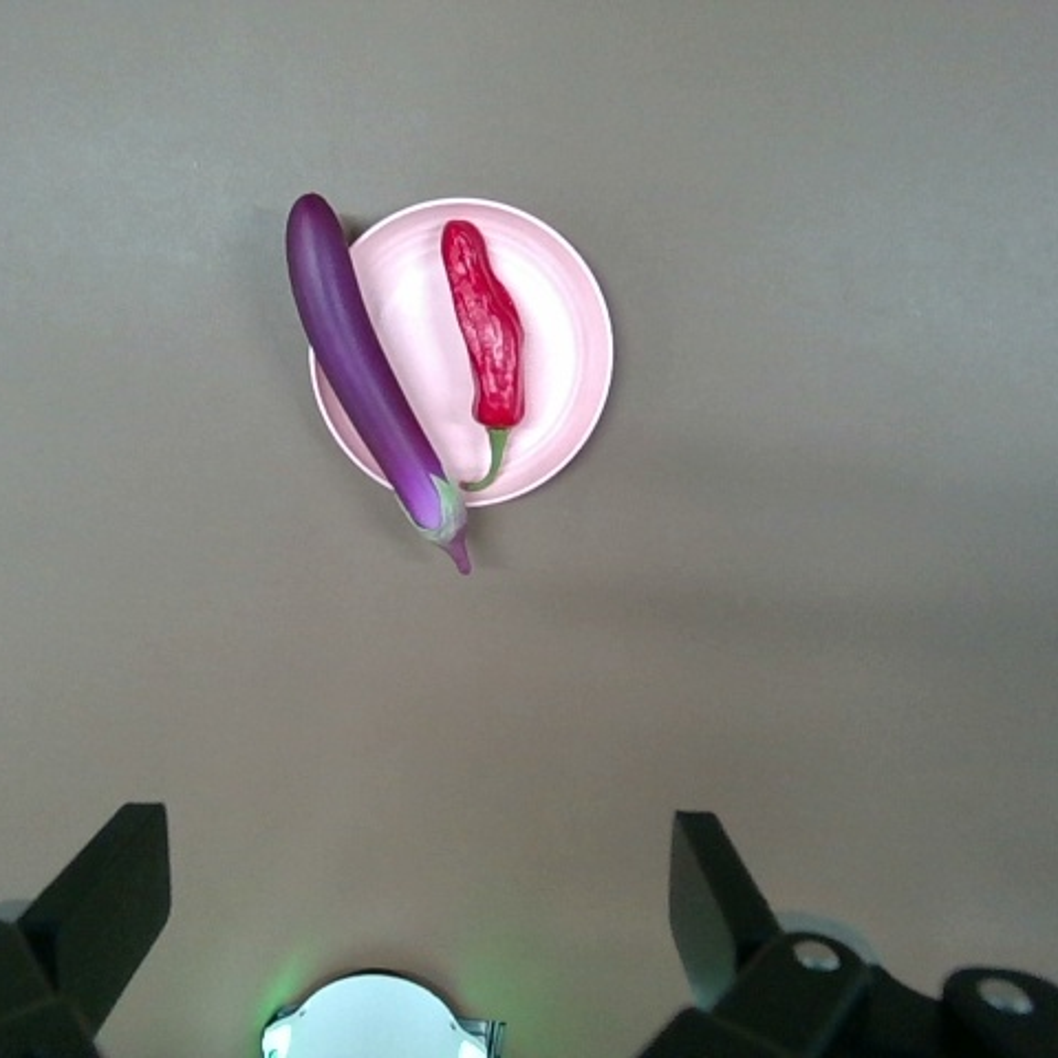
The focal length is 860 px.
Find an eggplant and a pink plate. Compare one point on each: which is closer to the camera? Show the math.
Eggplant: pixel (331, 309), depth: about 51.0 cm
Pink plate: pixel (567, 351), depth: about 57.4 cm
Compare the depths: 51.0 < 57.4
Answer: eggplant
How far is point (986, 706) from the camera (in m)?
0.647
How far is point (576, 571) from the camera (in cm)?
62.1
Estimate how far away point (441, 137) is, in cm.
55.0
